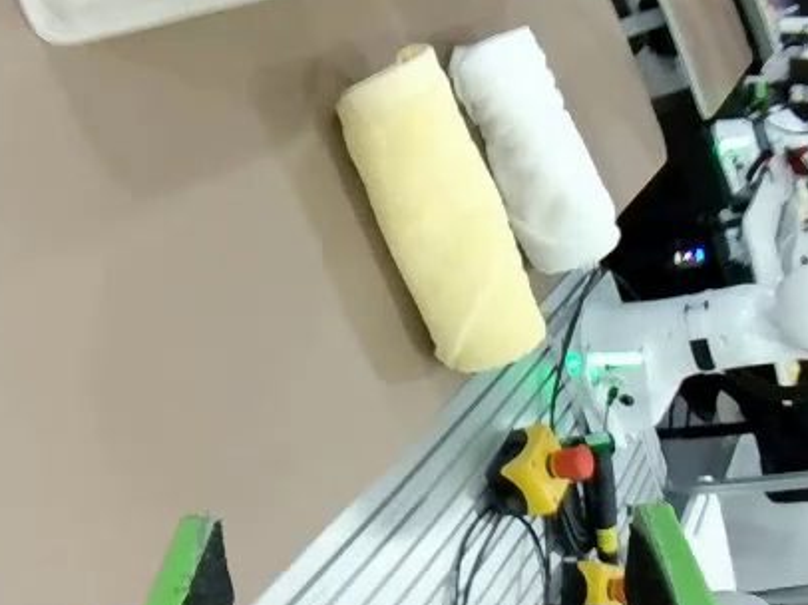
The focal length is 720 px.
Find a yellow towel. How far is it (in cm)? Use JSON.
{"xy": [414, 156], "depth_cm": 44.8}
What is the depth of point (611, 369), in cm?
96.9
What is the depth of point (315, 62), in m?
0.468
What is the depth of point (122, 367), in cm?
33.1
